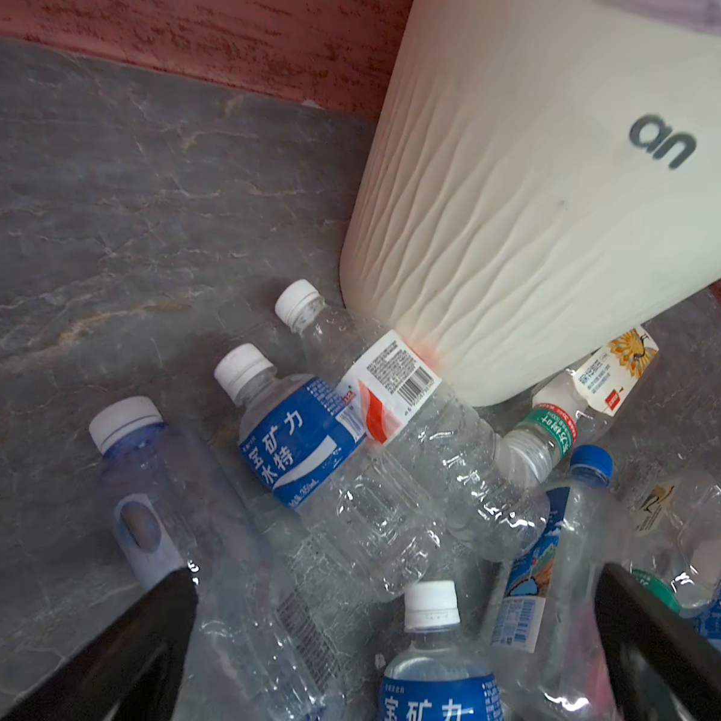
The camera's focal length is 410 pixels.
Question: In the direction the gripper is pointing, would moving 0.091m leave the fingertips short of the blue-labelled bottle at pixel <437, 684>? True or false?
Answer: False.

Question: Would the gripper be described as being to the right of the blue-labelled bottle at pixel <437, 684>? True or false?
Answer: False.

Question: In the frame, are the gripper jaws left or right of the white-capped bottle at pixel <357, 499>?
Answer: right

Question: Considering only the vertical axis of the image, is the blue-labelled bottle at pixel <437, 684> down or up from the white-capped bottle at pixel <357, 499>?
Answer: down

